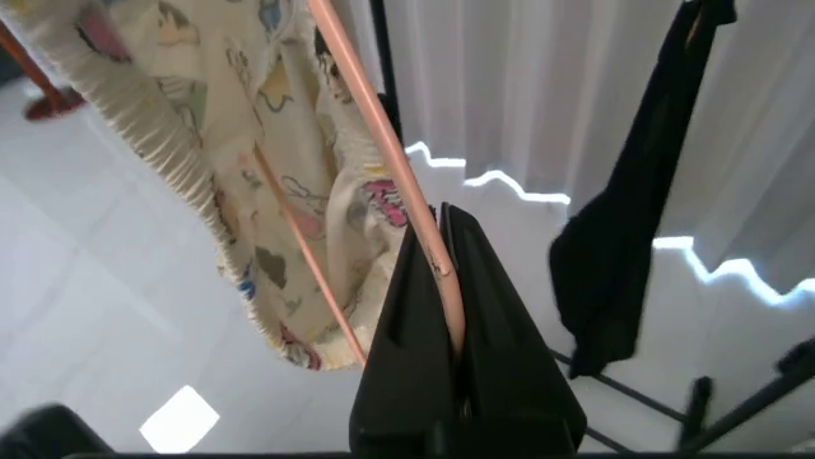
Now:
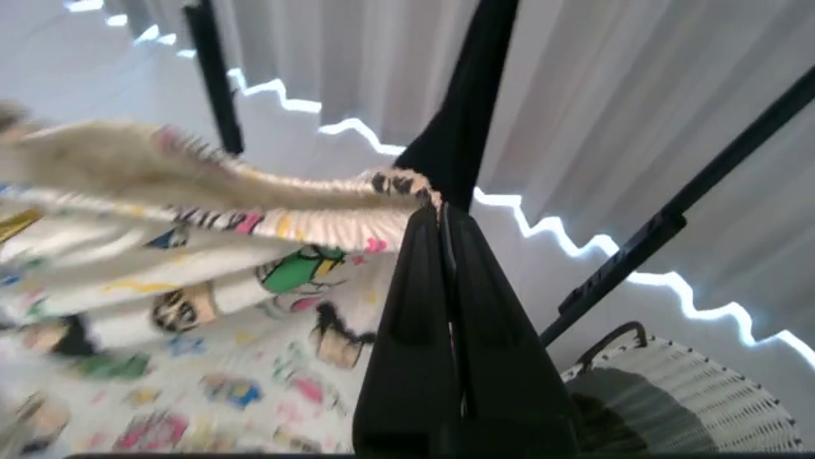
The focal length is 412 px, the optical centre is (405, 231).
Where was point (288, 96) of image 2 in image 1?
[433, 155]
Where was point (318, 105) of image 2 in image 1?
[463, 161]
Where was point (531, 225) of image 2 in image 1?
[711, 269]
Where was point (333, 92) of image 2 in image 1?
[476, 148]
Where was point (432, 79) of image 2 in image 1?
[579, 124]
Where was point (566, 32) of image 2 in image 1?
[738, 57]
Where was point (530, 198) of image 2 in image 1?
[704, 239]
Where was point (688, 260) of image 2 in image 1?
out of view
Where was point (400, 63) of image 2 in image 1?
[544, 113]
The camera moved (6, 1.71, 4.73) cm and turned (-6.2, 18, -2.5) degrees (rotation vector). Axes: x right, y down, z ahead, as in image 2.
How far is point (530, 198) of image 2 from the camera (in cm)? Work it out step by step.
Match in image 1: (704, 239)
Lens distortion: small
With the camera's turn undone = (704, 239) rotated by (6.2, -18, 2.5) degrees = (539, 205)
Parallax in x = 539 - 530 = 9 px, too small to triangulate
Estimated depth ≈ 140.1 cm
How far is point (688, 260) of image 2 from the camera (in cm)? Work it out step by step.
Match in image 1: out of view, so can't triangulate
Estimated depth ≈ 126.3 cm
